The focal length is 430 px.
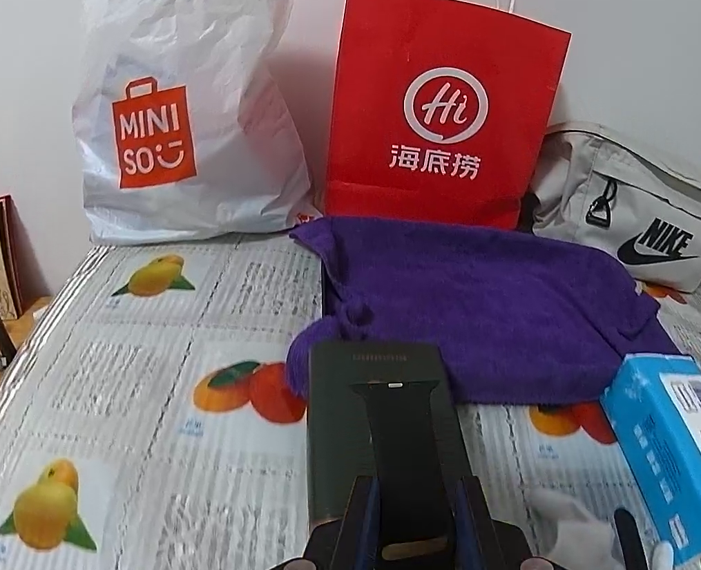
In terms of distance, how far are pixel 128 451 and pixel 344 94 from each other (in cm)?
37.0

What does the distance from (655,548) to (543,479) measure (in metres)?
0.100

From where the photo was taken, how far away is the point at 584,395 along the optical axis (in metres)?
0.285

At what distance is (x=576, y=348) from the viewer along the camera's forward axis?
34.2 cm

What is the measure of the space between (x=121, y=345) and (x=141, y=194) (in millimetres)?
152

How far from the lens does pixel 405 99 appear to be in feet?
1.332

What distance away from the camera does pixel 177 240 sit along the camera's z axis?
434 mm

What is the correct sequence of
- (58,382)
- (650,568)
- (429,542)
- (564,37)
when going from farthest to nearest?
1. (564,37)
2. (58,382)
3. (650,568)
4. (429,542)

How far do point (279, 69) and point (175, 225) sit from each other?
0.780 ft

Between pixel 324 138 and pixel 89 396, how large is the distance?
0.382 m

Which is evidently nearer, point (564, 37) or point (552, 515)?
point (552, 515)

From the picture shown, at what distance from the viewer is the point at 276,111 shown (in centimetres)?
39.7

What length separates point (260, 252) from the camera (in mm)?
430

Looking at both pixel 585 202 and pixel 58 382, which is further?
pixel 585 202

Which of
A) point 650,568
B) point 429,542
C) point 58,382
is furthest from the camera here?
point 58,382

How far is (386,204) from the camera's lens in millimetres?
476

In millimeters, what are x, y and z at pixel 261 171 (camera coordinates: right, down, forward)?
(-88, -113, 399)

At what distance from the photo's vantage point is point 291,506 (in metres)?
0.217

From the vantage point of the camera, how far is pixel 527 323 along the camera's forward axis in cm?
36.7

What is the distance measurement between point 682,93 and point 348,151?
52.7cm

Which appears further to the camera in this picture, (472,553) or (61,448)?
(61,448)

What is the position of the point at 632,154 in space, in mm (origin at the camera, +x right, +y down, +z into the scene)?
(328, -181, 421)

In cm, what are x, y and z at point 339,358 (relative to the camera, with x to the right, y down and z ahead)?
(-0.6, 4.0, 23.2)
